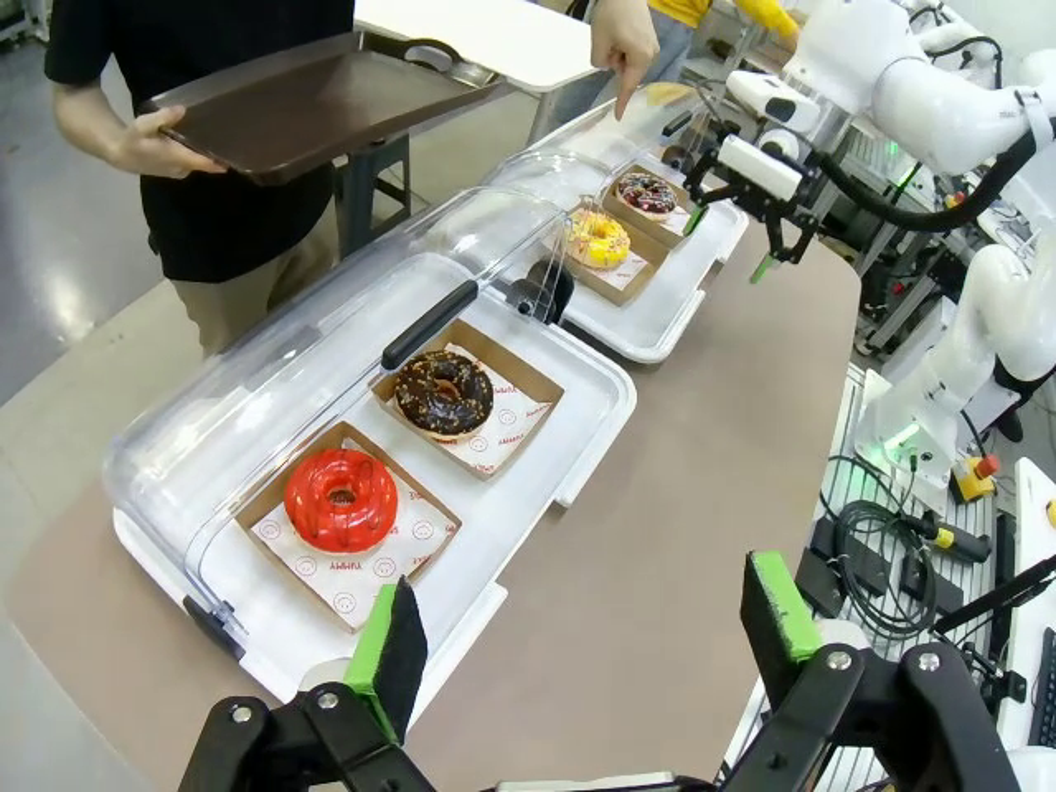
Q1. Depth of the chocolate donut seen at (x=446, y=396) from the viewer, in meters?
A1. 0.587

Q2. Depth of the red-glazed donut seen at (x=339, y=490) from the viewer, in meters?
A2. 0.497

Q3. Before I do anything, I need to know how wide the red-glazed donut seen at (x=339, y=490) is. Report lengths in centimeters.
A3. 9.5

